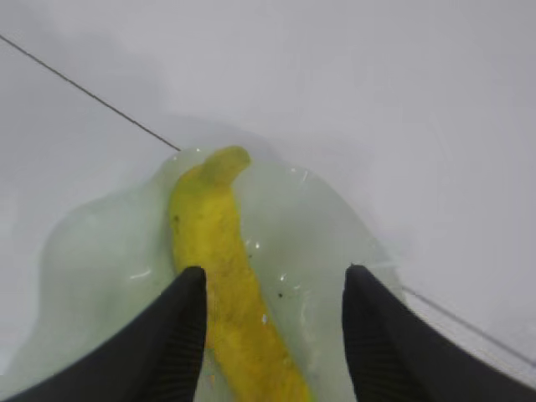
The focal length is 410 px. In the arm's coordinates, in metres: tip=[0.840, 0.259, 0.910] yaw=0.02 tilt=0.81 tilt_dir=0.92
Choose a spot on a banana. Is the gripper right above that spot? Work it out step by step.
Banana: at (260, 368)
Going straight down, the gripper lands at: (139, 291)
Offset right in the picture: about 0.063 m
Offset up in the picture: about -0.041 m
Picture right, in the arm's axes = (cos(yaw), sin(yaw)) = (cos(0.02), sin(0.02)) = (1.000, 0.020)
Picture up, in the arm's axes = (-sin(yaw), cos(yaw)) = (-0.020, 1.000)
Move = offset right * picture right + offset up * picture up = 0.063 * (1.000, 0.020) + (-0.041) * (-0.020, 1.000) = (0.064, -0.040) m
New position = tip + move = (0.840, 0.259) + (0.064, -0.040) = (0.904, 0.219) m
Distance to move = sqrt(0.064^2 + (-0.040)^2) = 0.075 m
Lined up (within 0.02 m)? 0.075 >= 0.02, so no
